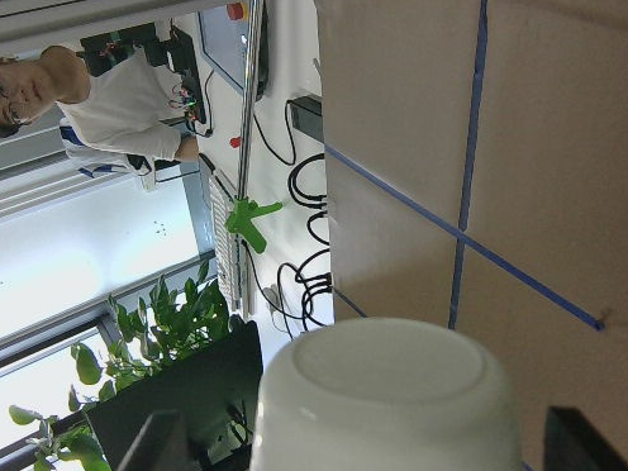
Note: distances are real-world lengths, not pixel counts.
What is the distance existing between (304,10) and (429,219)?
0.368m

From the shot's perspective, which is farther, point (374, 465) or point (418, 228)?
point (418, 228)

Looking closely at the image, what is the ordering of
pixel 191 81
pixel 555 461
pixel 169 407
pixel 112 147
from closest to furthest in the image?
1. pixel 555 461
2. pixel 169 407
3. pixel 191 81
4. pixel 112 147

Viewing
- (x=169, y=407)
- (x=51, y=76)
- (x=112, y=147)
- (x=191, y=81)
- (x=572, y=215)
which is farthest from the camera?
(x=112, y=147)

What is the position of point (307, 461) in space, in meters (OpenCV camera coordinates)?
(-0.001, 0.048, 0.126)

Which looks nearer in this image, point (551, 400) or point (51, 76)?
point (551, 400)

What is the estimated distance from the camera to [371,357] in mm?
147

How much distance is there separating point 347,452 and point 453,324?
1.826 feet

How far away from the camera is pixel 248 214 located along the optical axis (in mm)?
1068

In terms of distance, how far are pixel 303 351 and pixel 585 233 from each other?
37.2 cm

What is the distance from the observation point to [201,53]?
1.105 m

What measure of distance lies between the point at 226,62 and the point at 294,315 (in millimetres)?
552

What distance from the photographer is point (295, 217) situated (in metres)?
1.080

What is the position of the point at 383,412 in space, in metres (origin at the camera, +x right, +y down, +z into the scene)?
(0.015, 0.038, 0.127)

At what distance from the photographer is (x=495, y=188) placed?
1.701 feet

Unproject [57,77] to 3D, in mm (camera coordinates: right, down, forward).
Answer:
(-600, -369, 1368)

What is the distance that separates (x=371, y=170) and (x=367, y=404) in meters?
0.560

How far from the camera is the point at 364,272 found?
788 millimetres

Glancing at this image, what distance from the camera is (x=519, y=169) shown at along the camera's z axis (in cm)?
48.5

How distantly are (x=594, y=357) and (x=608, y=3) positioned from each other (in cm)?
28.9

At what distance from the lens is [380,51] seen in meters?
0.578

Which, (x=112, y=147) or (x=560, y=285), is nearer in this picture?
(x=560, y=285)

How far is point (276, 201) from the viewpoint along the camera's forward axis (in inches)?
44.55
